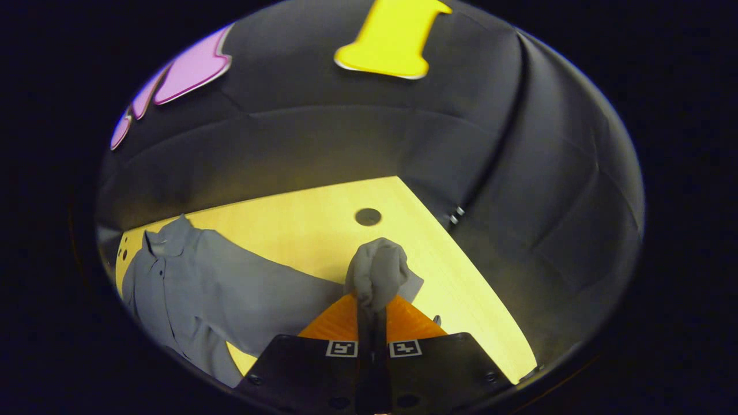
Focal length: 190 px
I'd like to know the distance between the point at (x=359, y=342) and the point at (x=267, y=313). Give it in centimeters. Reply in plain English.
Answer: Straight-line distance, the point at (x=359, y=342) to the point at (x=267, y=313): 19.9 cm.
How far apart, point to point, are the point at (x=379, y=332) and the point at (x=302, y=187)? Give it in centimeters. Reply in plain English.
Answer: Straight-line distance, the point at (x=379, y=332) to the point at (x=302, y=187): 37.6 cm.
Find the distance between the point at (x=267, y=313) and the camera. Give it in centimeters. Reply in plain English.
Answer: The camera sees the point at (x=267, y=313) at a depth of 19.1 cm.
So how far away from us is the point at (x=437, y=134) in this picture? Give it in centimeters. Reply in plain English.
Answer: Seen from the camera, the point at (x=437, y=134) lies at a depth of 35.7 cm.
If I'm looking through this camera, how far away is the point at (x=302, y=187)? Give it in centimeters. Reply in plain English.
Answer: Measured from the camera, the point at (x=302, y=187) is 39.5 cm away.
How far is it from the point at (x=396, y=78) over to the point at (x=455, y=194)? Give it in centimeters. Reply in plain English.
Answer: The distance of the point at (x=396, y=78) from the point at (x=455, y=194) is about 41.7 cm.
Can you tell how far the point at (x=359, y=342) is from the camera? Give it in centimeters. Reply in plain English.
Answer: From the lens, the point at (x=359, y=342) is about 7.4 cm away.
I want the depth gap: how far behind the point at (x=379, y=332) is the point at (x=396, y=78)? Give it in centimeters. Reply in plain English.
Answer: Along the optical axis, the point at (x=396, y=78) is offset behind the point at (x=379, y=332) by 13.7 cm.
